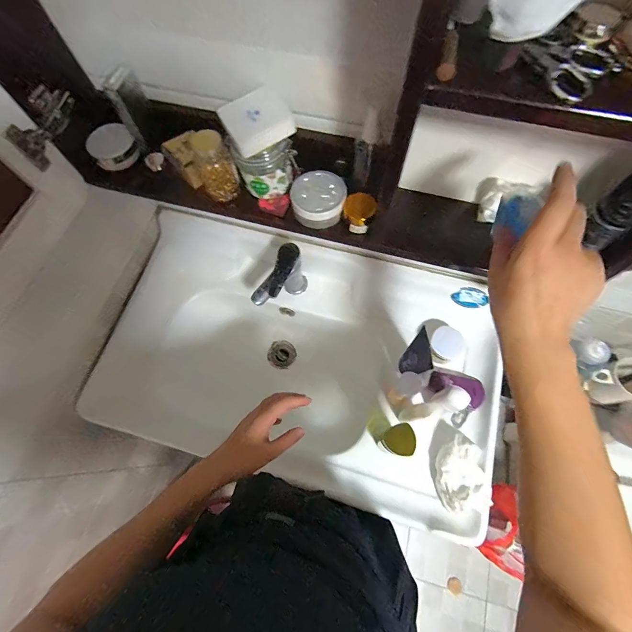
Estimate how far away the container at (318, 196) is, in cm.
48.5
